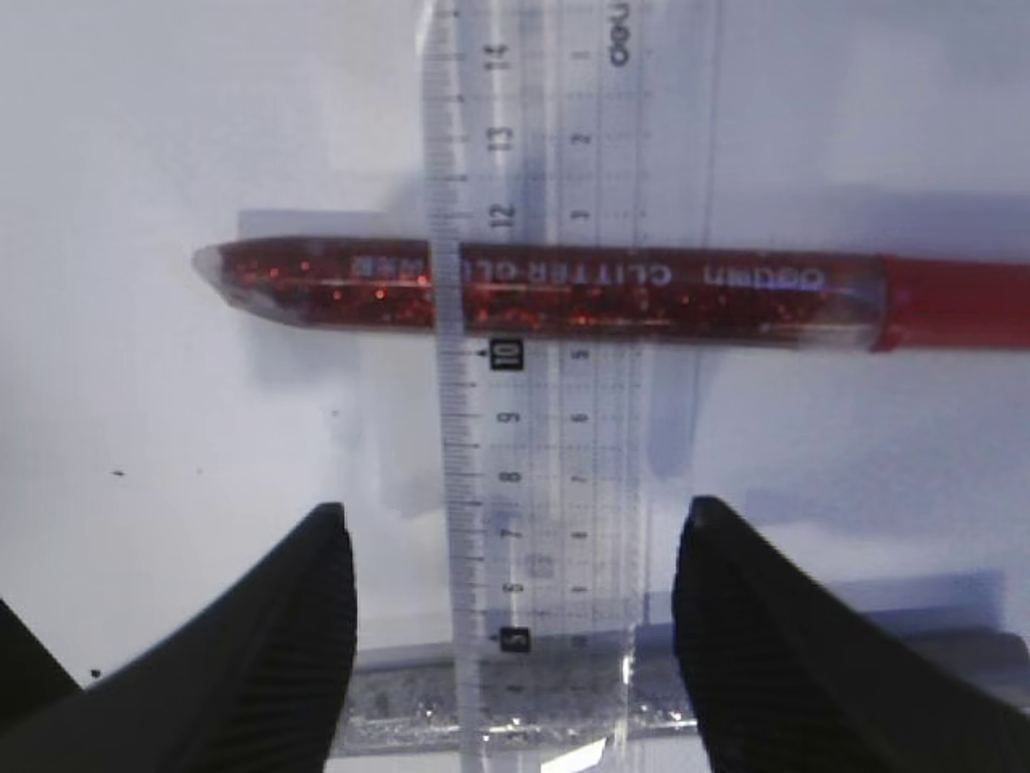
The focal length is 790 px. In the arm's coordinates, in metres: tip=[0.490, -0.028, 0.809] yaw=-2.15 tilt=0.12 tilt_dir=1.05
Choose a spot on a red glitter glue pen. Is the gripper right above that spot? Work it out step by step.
Red glitter glue pen: at (642, 293)
Spot straight below the gripper: (516, 484)
Gap right in the image ≈ 0.019 m
Gap up in the image ≈ 0.034 m
Image right, in the arm's axes = (cos(yaw), sin(yaw)) = (cos(-2.15), sin(-2.15)) = (-0.547, -0.837)
Image up, in the arm's axes = (-sin(yaw), cos(yaw)) = (0.837, -0.547)
Move = gap right × image right + gap up × image up = 0.019 × (-0.547, -0.837) + 0.034 × (0.837, -0.547) = (0.018, -0.035) m
Target = tip + move = (0.490, -0.028) + (0.018, -0.035) = (0.508, -0.063) m
Distance to move = √(0.018² + (-0.035)²) = 0.039 m
Lined up (within 0.02 m)? 0.039 ≥ 0.02, so no
